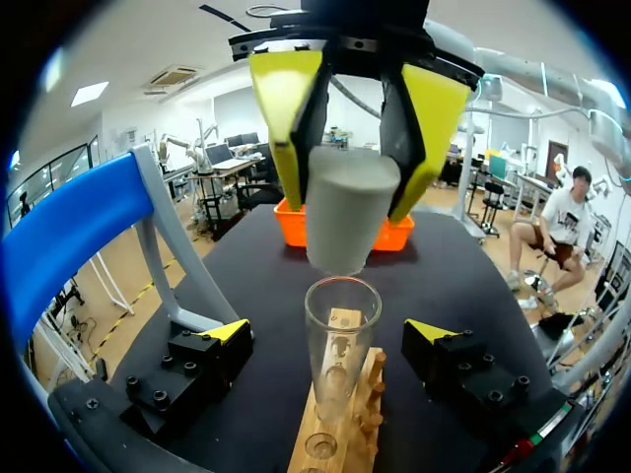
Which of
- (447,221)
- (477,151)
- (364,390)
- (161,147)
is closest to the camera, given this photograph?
(364,390)

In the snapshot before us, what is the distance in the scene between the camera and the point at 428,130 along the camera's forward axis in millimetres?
62

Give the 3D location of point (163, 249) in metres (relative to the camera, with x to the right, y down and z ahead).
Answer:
(-1.946, 0.041, 1.964)

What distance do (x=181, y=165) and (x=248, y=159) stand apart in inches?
131.90

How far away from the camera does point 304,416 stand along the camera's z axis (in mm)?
165

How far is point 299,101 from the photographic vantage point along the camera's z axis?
0.063 m

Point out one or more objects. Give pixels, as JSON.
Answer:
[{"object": "grey stopper", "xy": [343, 232]}, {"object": "test tube", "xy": [333, 365]}]

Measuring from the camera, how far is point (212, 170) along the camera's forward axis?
5.718ft

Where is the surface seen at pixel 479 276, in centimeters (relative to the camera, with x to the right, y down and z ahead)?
(32.7, 6.4, 35.3)

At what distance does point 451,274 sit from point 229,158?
2.353 metres

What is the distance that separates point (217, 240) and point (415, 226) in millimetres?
2061

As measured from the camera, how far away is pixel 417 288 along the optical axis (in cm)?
34.2

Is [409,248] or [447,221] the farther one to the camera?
[447,221]

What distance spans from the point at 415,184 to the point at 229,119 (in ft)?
20.744

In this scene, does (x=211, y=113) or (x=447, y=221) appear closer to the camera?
(x=447, y=221)

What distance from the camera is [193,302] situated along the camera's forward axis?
0.317 metres

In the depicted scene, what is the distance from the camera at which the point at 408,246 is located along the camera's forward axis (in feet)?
1.504

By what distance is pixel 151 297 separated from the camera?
129.3 cm
